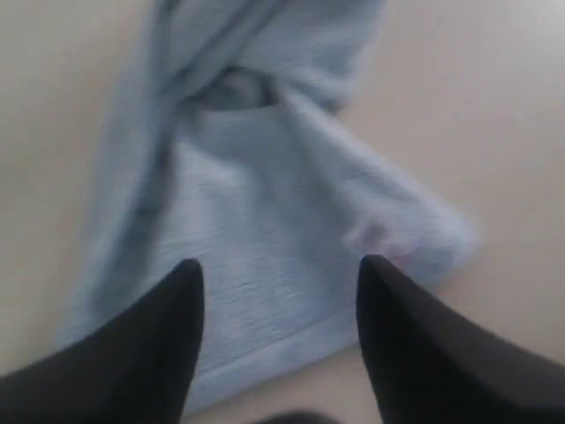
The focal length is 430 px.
Estimate depth: the surface at x=104, y=18. (in cm) Format: JSON -> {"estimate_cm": 40.0}
From where this photo was taken, how far away is the surface at x=307, y=120 (cm)? Format: JSON -> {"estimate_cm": 33.9}
Depth check: is the surface at x=490, y=34 in front of the surface at x=475, y=223 from the camera's point of view? Format: JSON -> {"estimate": false}
Could you estimate how far the surface at x=196, y=396 is from the camera (cm)? Format: JSON -> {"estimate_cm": 29.1}
Distance of the surface at x=24, y=140 from the lens (cm)? Format: JSON -> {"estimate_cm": 35.9}
